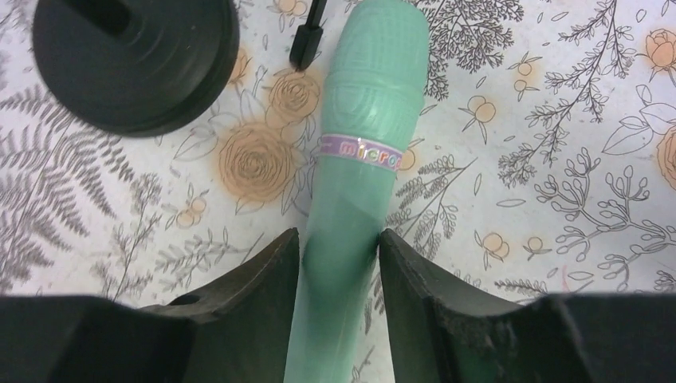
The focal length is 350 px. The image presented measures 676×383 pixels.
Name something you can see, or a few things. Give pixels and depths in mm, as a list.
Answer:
- mint-green microphone [362, 136]: 137 mm

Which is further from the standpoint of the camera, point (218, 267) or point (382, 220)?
point (218, 267)

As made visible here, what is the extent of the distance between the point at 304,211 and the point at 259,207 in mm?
24

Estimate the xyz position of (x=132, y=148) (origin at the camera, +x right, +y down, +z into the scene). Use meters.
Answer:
(-0.115, -0.026, 0.188)

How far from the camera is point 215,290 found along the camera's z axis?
0.274ft

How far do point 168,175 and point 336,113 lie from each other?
0.104 m

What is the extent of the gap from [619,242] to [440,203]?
3.44 inches

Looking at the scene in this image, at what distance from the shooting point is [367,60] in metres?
0.136

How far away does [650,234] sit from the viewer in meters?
0.165

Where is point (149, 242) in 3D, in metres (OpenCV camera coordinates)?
(-0.103, 0.025, 0.183)

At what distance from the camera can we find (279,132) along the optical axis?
183mm

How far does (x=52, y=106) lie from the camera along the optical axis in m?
0.194

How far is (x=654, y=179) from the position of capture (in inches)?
6.55

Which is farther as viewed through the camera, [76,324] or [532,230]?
[532,230]

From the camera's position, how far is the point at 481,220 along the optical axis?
0.171m

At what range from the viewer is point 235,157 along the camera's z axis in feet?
0.602

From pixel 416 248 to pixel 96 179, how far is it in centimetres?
17.7

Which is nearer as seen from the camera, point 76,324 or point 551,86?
point 76,324
